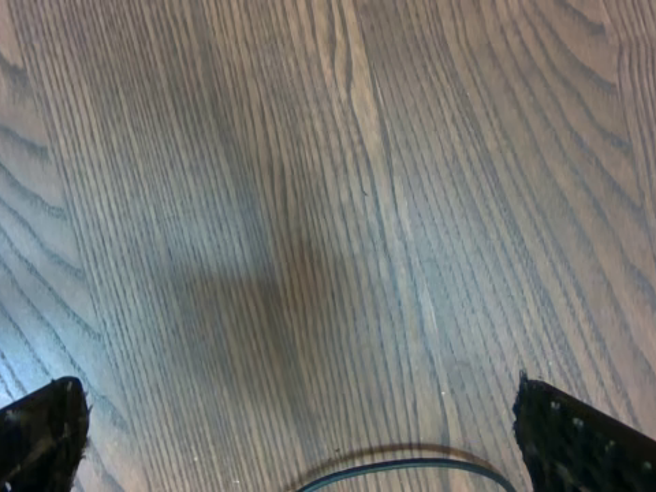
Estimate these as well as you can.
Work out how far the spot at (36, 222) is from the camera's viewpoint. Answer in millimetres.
Approximately 210 millimetres.

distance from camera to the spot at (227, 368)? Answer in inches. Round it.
Roughly 9 inches from the viewpoint.

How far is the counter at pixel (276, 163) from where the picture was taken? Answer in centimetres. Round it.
22 centimetres, roughly.

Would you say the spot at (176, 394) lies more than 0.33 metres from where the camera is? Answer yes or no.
No

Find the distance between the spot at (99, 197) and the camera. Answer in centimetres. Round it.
21 centimetres, roughly.

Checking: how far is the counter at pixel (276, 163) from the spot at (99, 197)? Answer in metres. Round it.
Somewhere around 0.09 metres.

